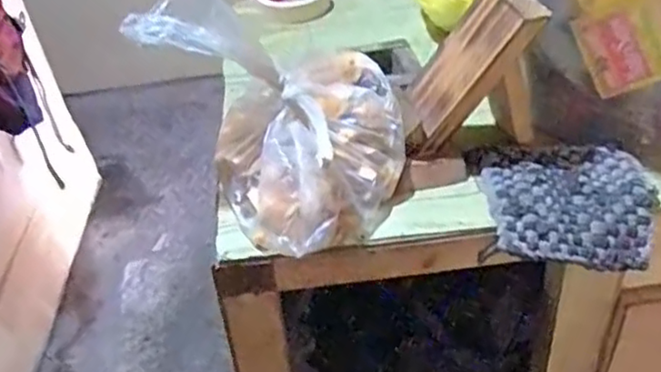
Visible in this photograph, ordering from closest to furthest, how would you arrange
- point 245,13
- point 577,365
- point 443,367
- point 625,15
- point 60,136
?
point 625,15, point 577,365, point 443,367, point 245,13, point 60,136

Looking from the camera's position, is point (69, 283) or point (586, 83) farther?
point (69, 283)

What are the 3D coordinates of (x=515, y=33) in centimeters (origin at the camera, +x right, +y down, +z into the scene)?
(14.8, -12.2, 53.9)

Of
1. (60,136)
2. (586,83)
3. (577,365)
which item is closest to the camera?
(586,83)

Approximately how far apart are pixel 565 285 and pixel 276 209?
25.7 centimetres

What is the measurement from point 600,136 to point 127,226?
70.34 inches

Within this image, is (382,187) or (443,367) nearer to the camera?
(382,187)

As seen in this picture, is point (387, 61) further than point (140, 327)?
No

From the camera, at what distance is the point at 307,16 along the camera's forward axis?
2.976ft

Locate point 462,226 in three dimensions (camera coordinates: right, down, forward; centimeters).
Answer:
(10.4, 3.2, 53.3)

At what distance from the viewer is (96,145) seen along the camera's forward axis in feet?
8.091

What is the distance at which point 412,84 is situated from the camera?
0.624 meters

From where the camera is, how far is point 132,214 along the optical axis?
2.185 m

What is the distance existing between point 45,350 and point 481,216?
1616mm

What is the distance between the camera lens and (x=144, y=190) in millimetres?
2249

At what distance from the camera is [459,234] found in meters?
0.533

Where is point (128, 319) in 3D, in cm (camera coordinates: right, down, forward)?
(-56.4, 37.3, 186.2)

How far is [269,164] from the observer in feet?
1.748

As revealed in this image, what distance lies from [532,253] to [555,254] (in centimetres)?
1.6

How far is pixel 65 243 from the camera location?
6.750ft

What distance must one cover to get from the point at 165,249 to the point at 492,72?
5.467 feet

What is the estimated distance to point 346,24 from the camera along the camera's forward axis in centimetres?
88.1

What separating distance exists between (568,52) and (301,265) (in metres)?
0.287
